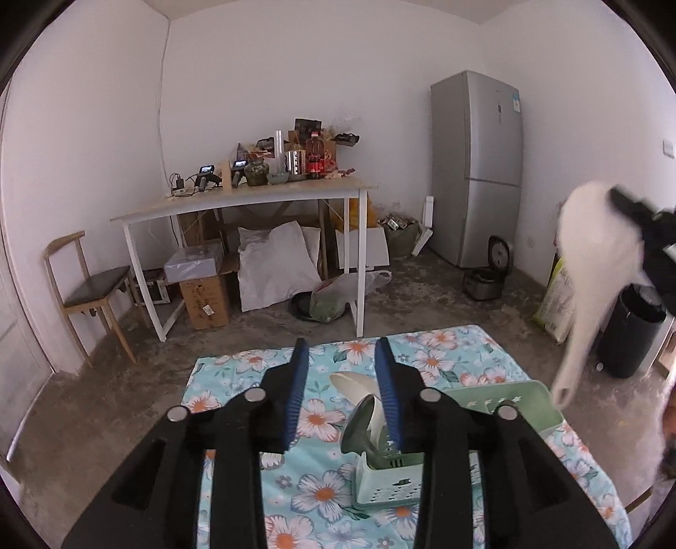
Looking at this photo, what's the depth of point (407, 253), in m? ~2.121 meters
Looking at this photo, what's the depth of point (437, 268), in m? ~1.964 meters
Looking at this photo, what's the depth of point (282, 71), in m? ~1.573 meters
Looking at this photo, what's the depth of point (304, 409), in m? ~0.310 meters
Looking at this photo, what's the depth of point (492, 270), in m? ~1.537 meters
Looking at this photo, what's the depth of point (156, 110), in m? ~1.512 meters
